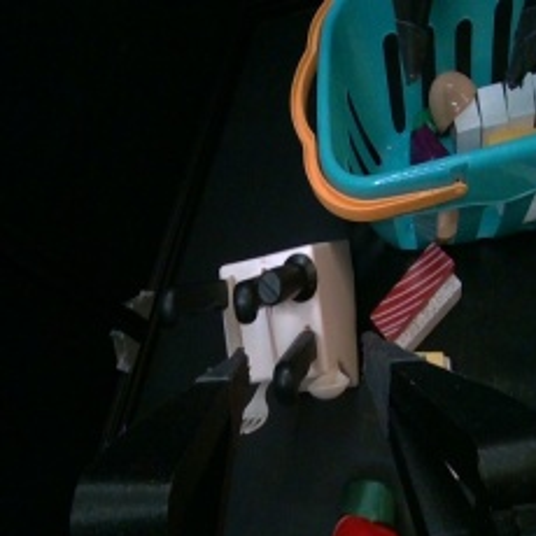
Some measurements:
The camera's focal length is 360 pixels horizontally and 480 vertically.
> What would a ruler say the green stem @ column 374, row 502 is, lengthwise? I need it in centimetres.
3.7 cm.
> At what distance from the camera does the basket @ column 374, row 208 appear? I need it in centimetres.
24.4 cm.
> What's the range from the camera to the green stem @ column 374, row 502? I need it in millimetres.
266 mm.
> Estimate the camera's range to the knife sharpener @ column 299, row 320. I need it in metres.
0.245 m.
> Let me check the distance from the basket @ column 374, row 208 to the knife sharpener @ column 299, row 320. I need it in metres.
0.076 m.
